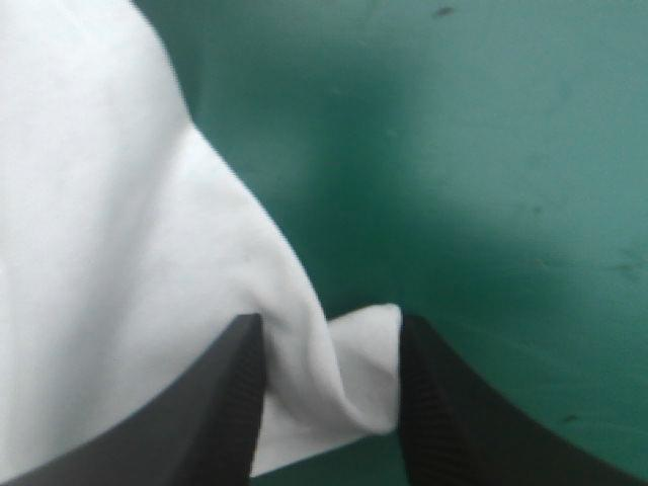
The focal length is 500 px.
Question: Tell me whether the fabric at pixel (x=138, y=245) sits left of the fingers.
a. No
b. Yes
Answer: b

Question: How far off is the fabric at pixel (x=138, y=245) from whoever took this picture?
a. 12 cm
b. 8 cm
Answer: a

